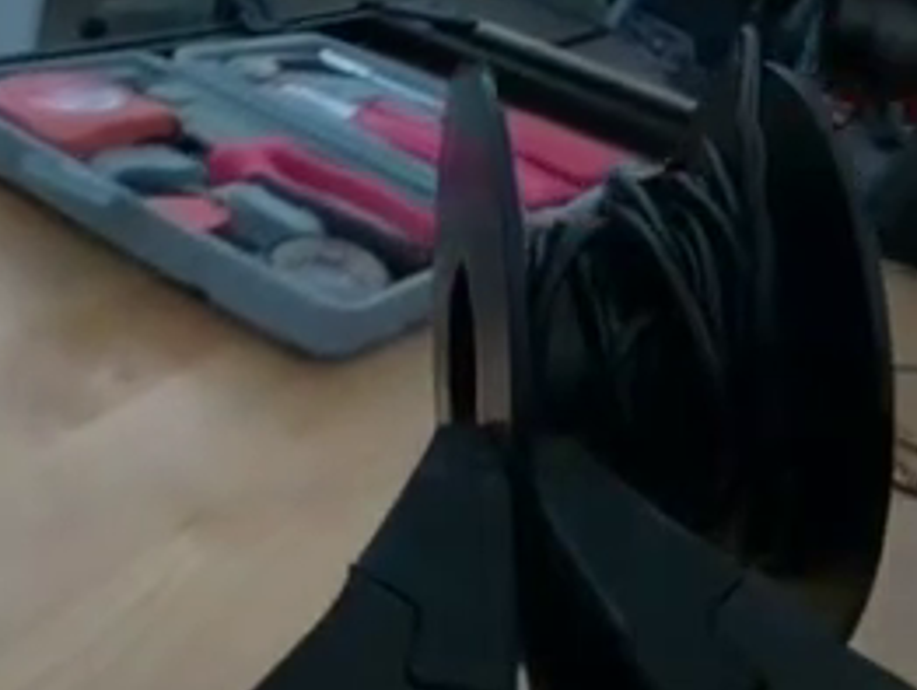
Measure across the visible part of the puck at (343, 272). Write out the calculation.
Real size ≈ 3.8 cm
Edge pixels: (277, 246), (381, 288)
Size in the image = √((381 - 277)² + (288 - 246)²) = 112 px
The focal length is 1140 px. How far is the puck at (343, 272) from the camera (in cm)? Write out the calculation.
Distance = focal length · real size / size in the image = 1140 · 3.8 / 112 = 38.7 cm
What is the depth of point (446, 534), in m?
0.082
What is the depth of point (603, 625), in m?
0.074
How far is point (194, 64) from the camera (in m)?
0.516
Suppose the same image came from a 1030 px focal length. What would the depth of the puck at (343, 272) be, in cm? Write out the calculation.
Distance = focal length · real size / size in the image = 1030 · 3.8 / 112 = 34.9 cm
